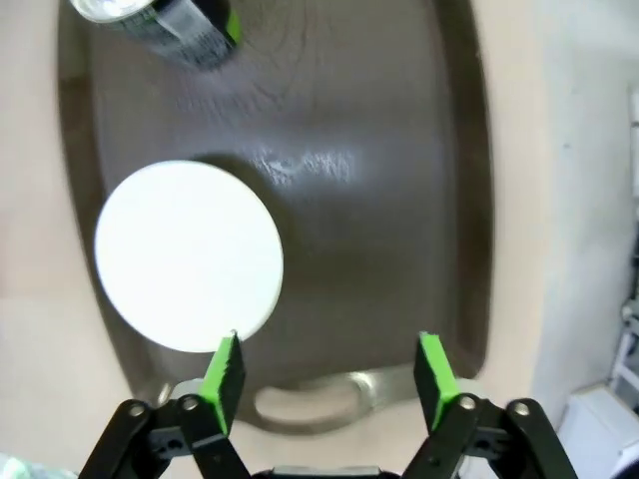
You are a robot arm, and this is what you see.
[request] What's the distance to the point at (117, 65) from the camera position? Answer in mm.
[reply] 205 millimeters
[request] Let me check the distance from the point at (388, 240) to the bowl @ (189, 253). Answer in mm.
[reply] 134 millimeters
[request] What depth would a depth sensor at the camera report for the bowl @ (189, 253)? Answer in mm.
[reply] 195 millimeters
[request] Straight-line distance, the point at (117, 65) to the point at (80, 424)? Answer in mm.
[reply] 354 millimeters
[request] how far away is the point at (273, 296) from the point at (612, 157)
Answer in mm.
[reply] 1481 millimeters
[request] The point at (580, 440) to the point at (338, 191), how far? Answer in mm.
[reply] 1982 millimeters
